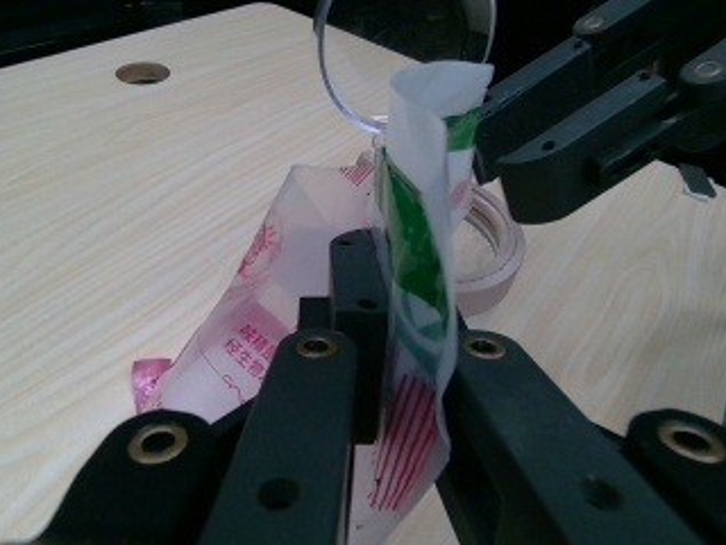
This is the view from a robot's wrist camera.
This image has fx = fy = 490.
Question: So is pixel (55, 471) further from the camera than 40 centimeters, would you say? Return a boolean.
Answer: False

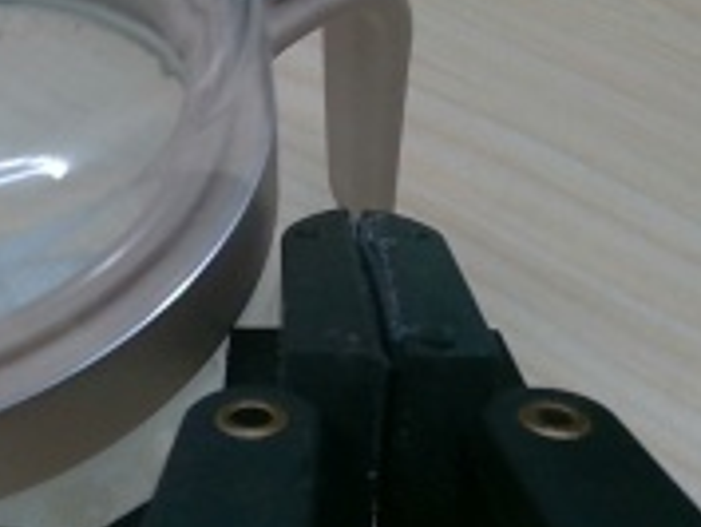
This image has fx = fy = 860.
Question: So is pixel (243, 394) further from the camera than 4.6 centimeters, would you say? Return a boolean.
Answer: True

